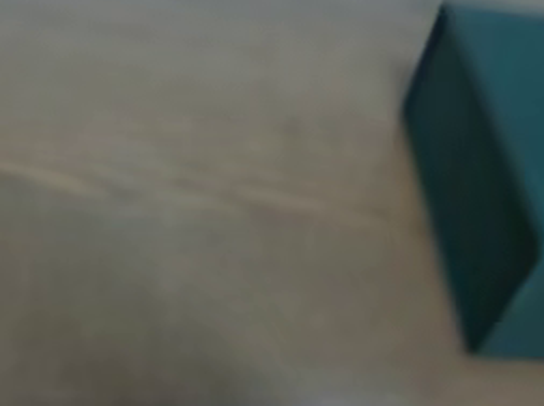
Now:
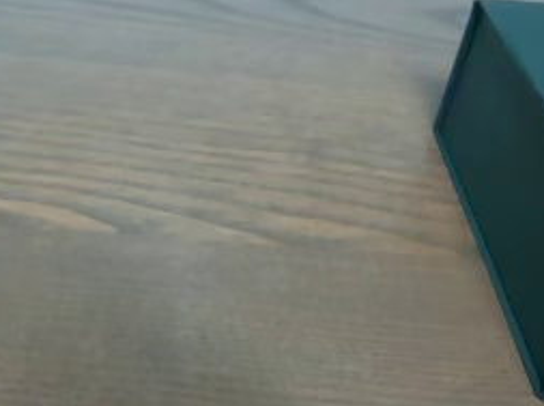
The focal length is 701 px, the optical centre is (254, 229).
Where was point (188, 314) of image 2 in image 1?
[174, 273]
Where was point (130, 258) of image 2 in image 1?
[123, 221]
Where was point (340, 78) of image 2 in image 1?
[319, 58]
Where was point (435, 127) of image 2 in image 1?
[400, 113]
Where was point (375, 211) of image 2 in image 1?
[342, 187]
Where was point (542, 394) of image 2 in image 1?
[471, 350]
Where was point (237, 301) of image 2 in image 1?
[217, 263]
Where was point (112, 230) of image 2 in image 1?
[108, 195]
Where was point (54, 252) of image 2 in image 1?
[56, 212]
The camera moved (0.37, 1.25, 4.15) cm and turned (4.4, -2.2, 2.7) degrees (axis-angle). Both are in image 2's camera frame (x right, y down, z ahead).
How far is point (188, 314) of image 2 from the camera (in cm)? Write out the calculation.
Match in image 1: (174, 273)
Lens distortion: small
Corrected for the turn = (174, 273) rotated by (-4.4, 2.2, -2.7) degrees = (204, 330)
Disparity in x = 204 - 188 = 16 px
Pixels from centre = 204 - 254 = -50 px
Depth = (focal length · move right - pixels from centre · move ahead) / disparity = (701 · 0.37 - (-50) · 4.15) / 16 = (259.37 - (-207.5)) / 16 = 466.87 / 16 = 29.2 cm
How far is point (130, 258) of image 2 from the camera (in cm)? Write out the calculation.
Match in image 1: (123, 221)
Lens distortion: small
Corrected for the turn = (123, 221) rotated by (-4.4, 2.2, -2.7) degrees = (151, 280)
Disparity in y = 280 - 258 = 22 px
Pixels from centre = 280 - 229 = 51 px
Depth = (focal length · move down - pixels from centre · move ahead) / disparity = (701 · 1.25 - 51 · 4.15) / 22 = (876.25 - 211.65) / 22 = 664.6 / 22 = 30.2 cm
